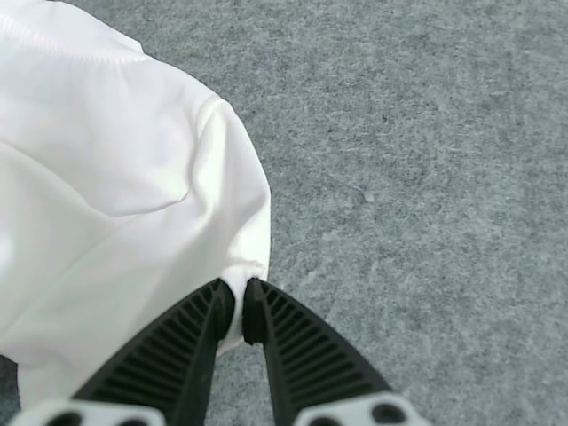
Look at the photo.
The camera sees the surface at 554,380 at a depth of 15.7 cm.
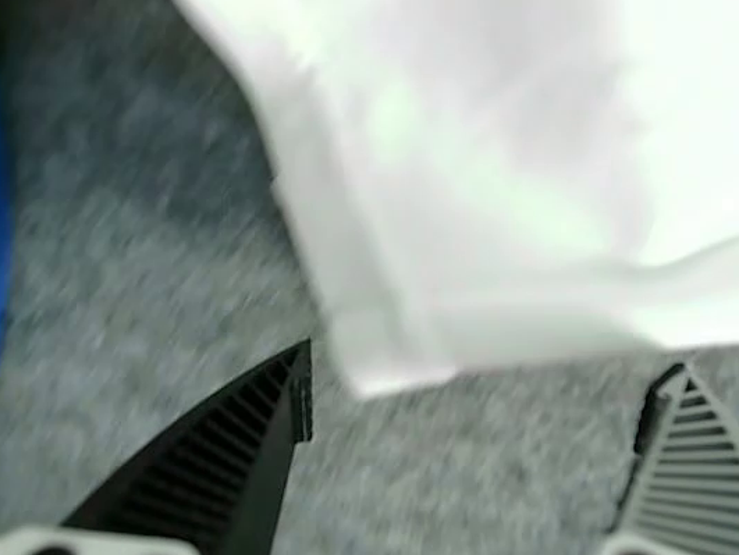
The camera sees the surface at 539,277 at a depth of 15.7 cm.
